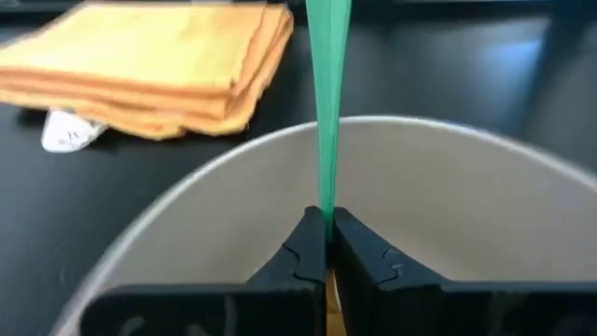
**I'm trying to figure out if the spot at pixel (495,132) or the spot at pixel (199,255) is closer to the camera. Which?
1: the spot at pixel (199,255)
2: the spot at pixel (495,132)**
1

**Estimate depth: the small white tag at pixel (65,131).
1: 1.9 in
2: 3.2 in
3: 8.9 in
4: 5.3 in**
3

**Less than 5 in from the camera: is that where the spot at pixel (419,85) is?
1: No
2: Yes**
1

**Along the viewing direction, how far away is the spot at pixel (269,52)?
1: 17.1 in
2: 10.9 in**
2

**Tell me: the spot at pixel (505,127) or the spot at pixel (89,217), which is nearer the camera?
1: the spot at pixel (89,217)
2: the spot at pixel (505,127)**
1

